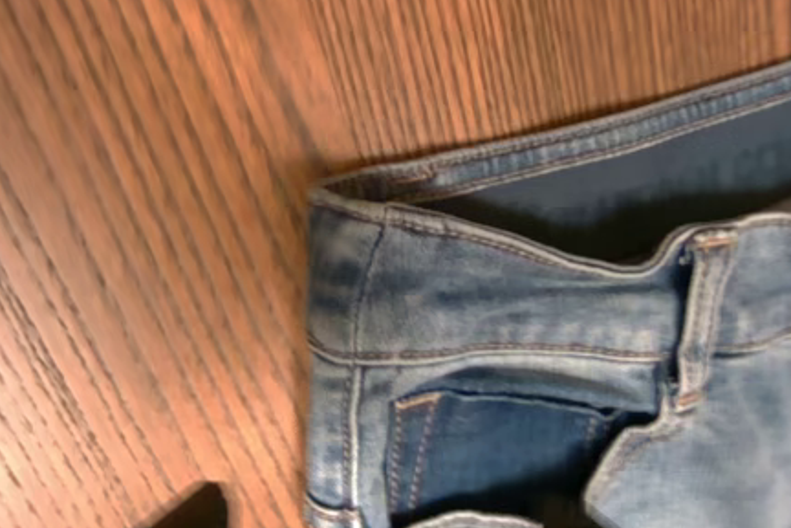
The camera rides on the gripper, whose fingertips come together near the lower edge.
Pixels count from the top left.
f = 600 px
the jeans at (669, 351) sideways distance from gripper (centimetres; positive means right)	+8
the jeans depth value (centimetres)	17
